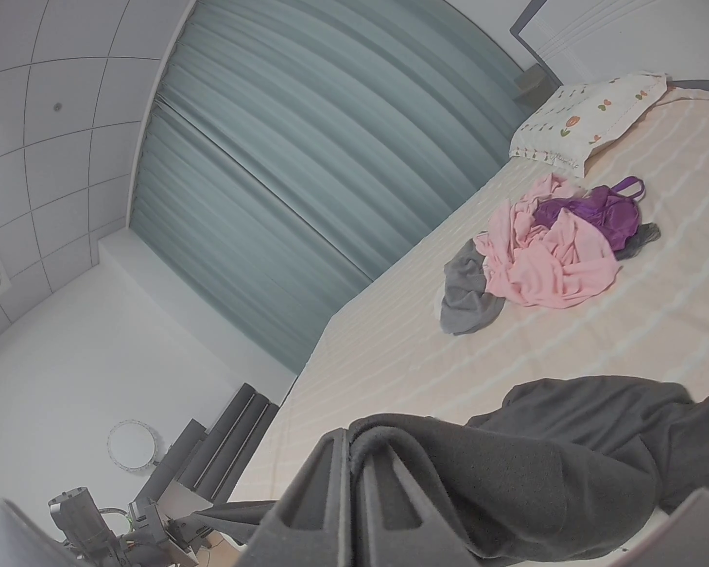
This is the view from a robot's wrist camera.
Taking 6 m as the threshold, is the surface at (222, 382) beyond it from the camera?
no
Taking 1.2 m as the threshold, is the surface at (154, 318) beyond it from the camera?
yes
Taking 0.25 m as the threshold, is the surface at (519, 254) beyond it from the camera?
yes
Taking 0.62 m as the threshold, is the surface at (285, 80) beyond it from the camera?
yes
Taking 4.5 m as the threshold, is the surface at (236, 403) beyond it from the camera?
no
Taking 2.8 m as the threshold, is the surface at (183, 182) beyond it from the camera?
no
